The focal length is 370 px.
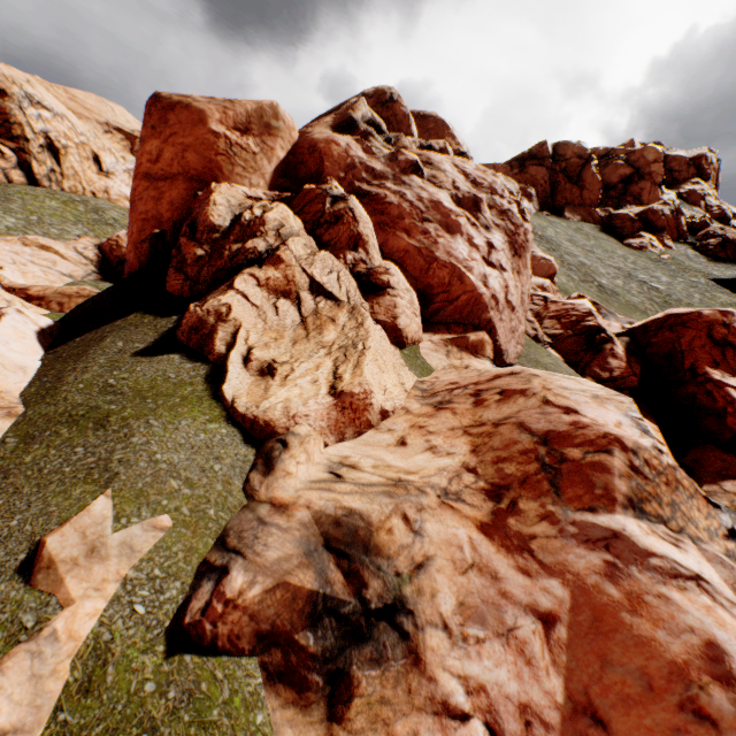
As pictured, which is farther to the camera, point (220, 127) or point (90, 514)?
point (220, 127)

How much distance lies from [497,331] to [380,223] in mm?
4408

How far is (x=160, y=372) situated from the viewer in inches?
215

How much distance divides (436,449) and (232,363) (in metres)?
3.26

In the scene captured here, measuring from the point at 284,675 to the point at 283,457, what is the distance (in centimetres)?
215

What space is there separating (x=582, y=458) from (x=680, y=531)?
112 cm

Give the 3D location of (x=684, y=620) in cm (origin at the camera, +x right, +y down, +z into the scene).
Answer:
(268, 213, 311)

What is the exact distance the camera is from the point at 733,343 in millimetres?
12617

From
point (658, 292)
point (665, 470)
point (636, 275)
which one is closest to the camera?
point (665, 470)

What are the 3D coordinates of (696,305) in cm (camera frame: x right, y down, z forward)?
(3234, -617, 3625)

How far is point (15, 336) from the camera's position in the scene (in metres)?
6.05

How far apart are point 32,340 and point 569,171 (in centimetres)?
6825

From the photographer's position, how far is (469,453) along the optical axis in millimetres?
5188

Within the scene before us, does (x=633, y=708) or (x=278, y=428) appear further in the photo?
(x=278, y=428)

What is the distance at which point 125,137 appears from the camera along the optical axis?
64.6m

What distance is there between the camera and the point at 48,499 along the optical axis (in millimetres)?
3502

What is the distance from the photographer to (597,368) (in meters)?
13.2

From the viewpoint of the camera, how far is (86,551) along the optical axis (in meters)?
3.11

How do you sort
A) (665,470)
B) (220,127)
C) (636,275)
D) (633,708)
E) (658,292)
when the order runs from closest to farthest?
1. (633,708)
2. (665,470)
3. (220,127)
4. (658,292)
5. (636,275)

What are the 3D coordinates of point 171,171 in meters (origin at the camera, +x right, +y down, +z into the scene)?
(-4.89, -4.89, 9.18)

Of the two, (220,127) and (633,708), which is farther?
(220,127)

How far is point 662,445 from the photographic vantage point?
10.2 meters

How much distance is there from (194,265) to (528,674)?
7826mm
